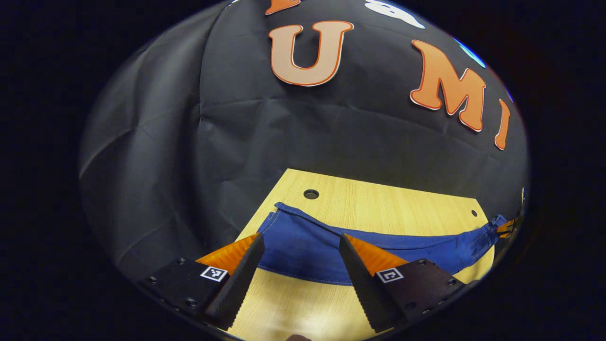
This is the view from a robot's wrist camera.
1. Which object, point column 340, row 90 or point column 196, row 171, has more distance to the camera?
Point column 196, row 171.
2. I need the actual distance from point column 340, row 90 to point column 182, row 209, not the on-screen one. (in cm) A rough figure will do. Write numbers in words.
Sixty-six centimetres.
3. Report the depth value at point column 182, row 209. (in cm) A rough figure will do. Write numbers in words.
Forty-three centimetres.
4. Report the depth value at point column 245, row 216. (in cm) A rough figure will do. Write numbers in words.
Sixty centimetres.
